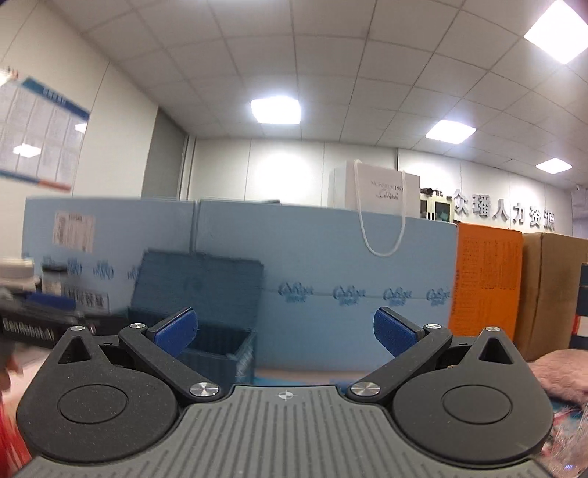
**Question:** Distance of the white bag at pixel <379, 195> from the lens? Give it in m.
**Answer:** 0.462 m.

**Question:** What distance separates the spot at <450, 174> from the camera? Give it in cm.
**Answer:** 380.0 cm.

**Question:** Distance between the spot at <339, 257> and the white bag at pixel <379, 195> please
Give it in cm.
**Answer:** 13.6 cm.

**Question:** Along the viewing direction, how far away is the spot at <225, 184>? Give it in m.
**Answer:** 4.247 m.

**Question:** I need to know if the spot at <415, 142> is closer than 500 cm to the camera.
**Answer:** Yes.

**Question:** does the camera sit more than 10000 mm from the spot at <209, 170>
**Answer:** No.

